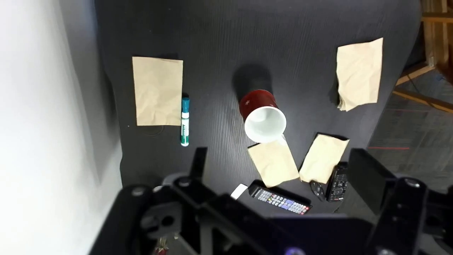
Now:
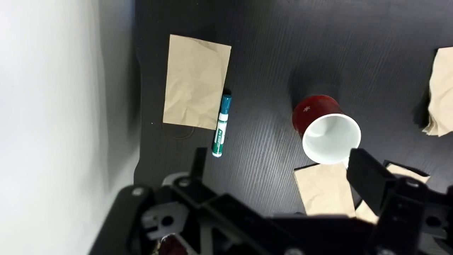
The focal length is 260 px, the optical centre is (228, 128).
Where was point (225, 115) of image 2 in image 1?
[187, 113]
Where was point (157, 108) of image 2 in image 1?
[131, 114]
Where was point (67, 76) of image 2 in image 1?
[51, 98]
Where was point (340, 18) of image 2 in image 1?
[263, 32]
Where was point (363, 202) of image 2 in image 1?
[304, 164]
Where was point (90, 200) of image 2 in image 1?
[85, 194]
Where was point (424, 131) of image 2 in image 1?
[338, 107]
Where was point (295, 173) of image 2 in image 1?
[248, 150]
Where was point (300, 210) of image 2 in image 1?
[257, 177]
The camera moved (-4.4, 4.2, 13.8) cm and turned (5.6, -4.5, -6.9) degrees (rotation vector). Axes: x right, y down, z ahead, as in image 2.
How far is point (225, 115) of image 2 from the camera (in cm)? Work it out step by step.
In image 1: (187, 113)
Lens distortion: small
With the camera's turn undone = (187, 113) rotated by (-5.6, 4.5, 6.9) degrees = (208, 135)
Parallax in y = 135 - 115 = 20 px
Pixels from centre = 135 - 128 = 7 px
Depth = (focal length * move down - pixels from centre * move ahead) / parallax = (260 * 4.2 - 7 * 13.8) / 20 = (1092 - 96.6) / 20 = 995.4 / 20 = 49.8 cm
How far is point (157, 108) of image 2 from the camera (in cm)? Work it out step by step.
In image 1: (131, 114)
Lens distortion: small
With the camera's turn undone = (131, 114) rotated by (-5.6, 4.5, 6.9) degrees = (155, 129)
Parallax in y = 129 - 108 = 21 px
Pixels from centre = 129 - 128 = 1 px
Depth = (focal length * move down - pixels from centre * move ahead) / parallax = (260 * 4.2 - 1 * 13.8) / 21 = (1092 - 13.8) / 21 = 1078.2 / 21 = 51.3 cm
